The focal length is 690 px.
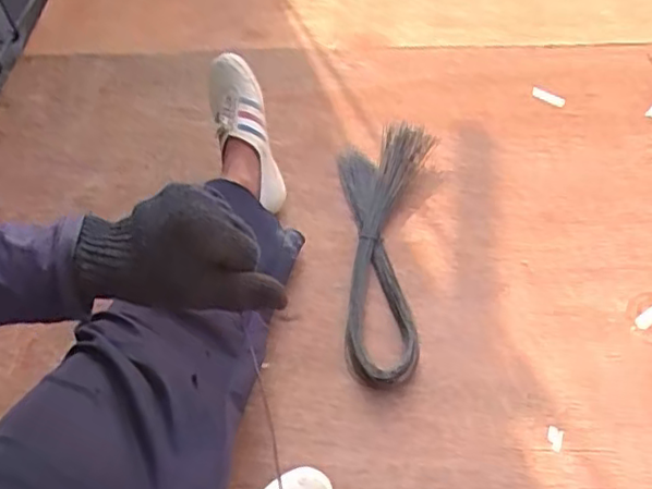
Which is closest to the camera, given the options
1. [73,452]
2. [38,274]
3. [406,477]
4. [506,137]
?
[38,274]

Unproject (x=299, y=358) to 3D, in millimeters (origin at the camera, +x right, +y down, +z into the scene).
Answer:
(-36, 155, 939)

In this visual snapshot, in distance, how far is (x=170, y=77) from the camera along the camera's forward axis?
4.890 ft

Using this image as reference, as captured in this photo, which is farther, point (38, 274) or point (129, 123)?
point (129, 123)

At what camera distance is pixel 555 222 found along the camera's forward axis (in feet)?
3.479

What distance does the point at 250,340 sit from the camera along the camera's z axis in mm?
889

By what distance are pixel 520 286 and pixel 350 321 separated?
25.0 centimetres

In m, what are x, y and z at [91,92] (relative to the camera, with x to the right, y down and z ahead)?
(-0.494, -0.321, 1.473)

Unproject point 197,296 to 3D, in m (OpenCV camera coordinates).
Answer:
(-0.090, 0.037, 0.488)

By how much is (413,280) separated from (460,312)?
85 millimetres

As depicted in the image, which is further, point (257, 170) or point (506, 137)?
point (506, 137)

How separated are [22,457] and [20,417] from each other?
56 millimetres

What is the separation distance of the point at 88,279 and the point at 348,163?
744 mm

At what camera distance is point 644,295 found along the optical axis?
969mm

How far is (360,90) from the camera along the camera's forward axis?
1334 mm

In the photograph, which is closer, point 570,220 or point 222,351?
point 222,351

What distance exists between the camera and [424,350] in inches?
37.18

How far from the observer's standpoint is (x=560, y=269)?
996 mm

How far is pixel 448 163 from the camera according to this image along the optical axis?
1.159m

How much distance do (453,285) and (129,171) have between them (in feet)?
2.081

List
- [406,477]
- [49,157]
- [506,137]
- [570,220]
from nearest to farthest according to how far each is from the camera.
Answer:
[406,477]
[570,220]
[506,137]
[49,157]

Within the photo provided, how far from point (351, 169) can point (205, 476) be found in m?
0.658

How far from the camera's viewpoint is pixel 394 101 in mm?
1309
